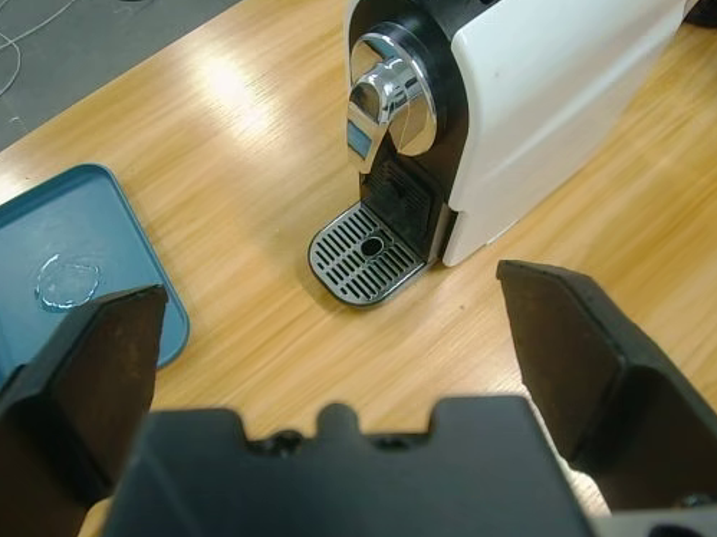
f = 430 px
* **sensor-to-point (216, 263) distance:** 39 centimeters
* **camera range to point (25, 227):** 41 centimeters
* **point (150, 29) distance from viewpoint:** 165 centimeters
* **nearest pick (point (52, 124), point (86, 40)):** Point (52, 124)
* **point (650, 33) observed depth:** 28 centimeters
